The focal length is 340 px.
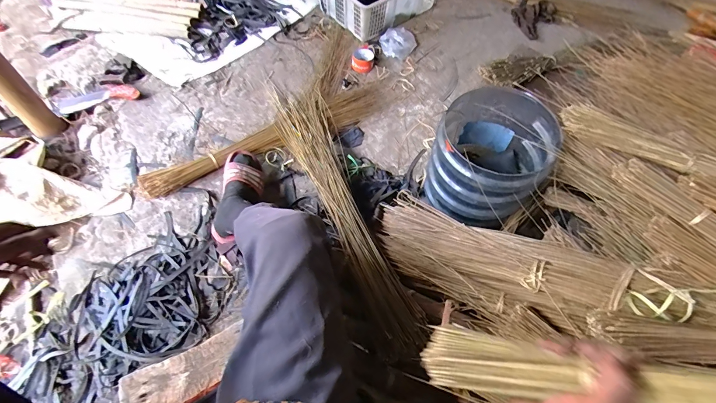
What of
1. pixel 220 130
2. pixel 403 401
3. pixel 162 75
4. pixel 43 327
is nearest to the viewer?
pixel 403 401

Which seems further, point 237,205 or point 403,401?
point 237,205

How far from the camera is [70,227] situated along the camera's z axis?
893mm

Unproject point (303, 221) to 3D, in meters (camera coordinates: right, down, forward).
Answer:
(-0.088, 0.032, 0.544)

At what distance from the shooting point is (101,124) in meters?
1.03

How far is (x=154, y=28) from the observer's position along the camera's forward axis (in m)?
1.20

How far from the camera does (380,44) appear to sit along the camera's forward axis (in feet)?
4.26

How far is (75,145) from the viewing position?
100.2 centimetres

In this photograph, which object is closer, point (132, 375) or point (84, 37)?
point (132, 375)

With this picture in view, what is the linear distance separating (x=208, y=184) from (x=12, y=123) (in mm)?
614

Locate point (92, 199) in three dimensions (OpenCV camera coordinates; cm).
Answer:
(-70.6, -0.6, 89.8)

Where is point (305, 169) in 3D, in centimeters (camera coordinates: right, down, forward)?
(-15.4, -9.4, 99.0)

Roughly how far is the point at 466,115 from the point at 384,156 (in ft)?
1.00

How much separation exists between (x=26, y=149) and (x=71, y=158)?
9.7cm

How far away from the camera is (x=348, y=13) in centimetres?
132.7

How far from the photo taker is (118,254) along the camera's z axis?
84.9cm

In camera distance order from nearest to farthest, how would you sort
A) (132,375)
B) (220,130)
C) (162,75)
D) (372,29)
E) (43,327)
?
(132,375) < (43,327) < (220,130) < (162,75) < (372,29)

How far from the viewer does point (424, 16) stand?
4.800ft

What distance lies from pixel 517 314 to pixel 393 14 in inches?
47.71

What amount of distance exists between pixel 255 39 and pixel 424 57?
65.7cm

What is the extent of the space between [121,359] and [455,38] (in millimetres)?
1496

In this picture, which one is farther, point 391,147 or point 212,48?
point 212,48

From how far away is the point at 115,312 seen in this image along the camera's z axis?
77.2 cm
